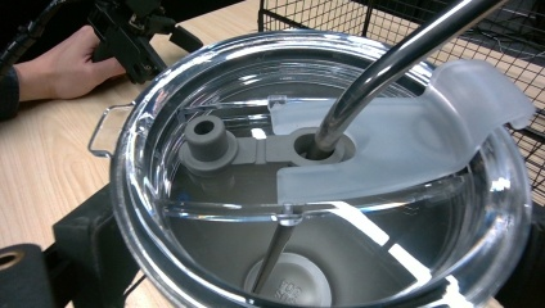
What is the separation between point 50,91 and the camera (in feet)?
1.057

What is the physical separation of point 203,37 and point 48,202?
0.310 m

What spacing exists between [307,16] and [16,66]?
1.376ft

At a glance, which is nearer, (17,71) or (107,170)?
(107,170)

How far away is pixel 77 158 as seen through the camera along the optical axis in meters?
0.276

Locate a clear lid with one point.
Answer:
(147, 108)

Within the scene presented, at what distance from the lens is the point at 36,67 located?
1.026ft

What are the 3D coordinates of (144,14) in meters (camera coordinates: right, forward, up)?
(-0.135, 0.295, 0.148)

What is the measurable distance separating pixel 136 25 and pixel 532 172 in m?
0.417

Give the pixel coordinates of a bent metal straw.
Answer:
[391,60]

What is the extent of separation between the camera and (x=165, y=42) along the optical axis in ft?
1.377

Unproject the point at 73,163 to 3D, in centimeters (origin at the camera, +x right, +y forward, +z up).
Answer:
(-19.4, 27.1, -1.0)

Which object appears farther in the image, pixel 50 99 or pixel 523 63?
pixel 523 63

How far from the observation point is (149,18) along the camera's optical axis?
0.320 meters

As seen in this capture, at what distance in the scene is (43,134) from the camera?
298 mm

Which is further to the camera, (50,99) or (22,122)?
(50,99)

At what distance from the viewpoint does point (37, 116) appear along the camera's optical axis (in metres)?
0.317

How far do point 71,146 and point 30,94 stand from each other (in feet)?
0.315

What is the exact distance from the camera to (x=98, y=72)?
32.0 centimetres
